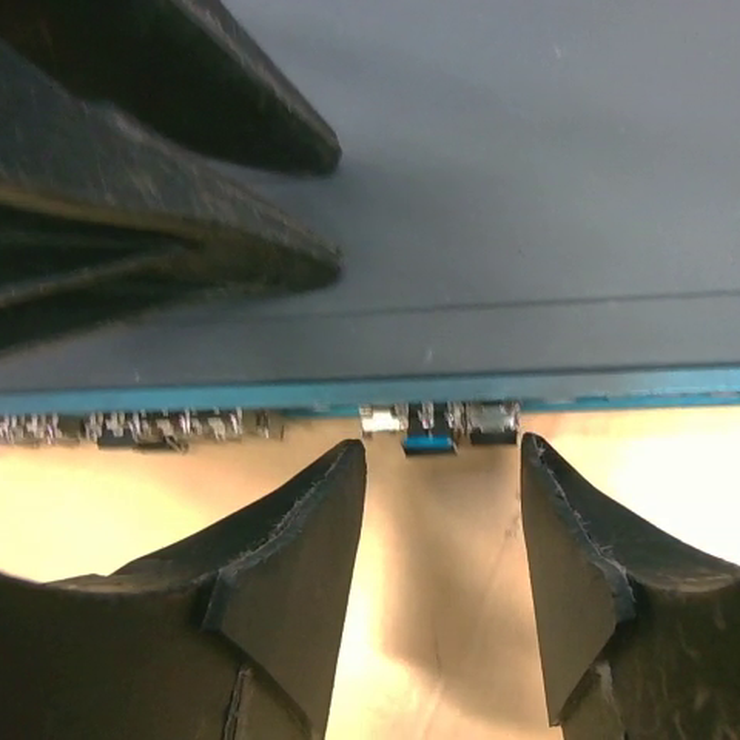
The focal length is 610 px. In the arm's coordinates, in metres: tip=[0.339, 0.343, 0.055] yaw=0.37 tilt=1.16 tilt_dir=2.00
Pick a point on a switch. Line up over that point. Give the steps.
Switch: pixel (429, 423)
Spot straight below the gripper: (441, 453)
Offset right in the image ≈ -0.003 m
Offset up in the image ≈ 0.006 m
Image right, in the arm's axes = (cos(yaw), sin(yaw)) = (cos(0.37), sin(0.37)) = (0.932, 0.362)
Image up, in the arm's axes = (-sin(yaw), cos(yaw)) = (-0.362, 0.932)
Move = offset right × image right + offset up × image up = -0.003 × (0.932, 0.362) + 0.006 × (-0.362, 0.932) = (-0.005, 0.005) m
Target = tip + move = (0.339, 0.343) + (-0.005, 0.005) = (0.334, 0.348) m
Distance to move = √((-0.005)² + 0.005²) = 0.007 m
Lined up to begin with (within 0.02 m)? 0.007 < 0.02, so yes
